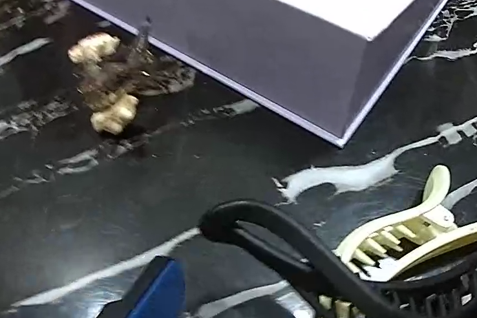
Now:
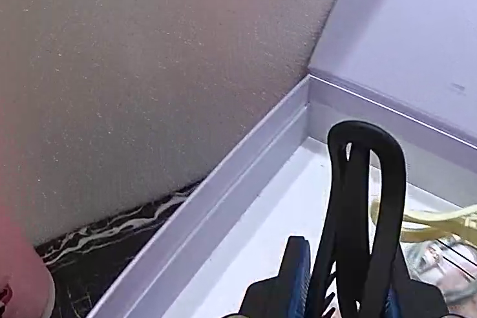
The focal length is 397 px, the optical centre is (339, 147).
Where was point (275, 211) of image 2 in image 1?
out of view
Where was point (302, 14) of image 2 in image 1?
out of view
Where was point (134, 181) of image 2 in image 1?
out of view
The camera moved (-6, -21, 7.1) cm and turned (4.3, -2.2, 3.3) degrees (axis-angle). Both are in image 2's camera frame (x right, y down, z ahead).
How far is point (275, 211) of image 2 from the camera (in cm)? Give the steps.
Same point in image 1: out of view, so can't triangulate
Depth ≈ 24.5 cm
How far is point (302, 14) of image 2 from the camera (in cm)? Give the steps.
Same point in image 1: out of view, so can't triangulate
Depth ≈ 22.7 cm
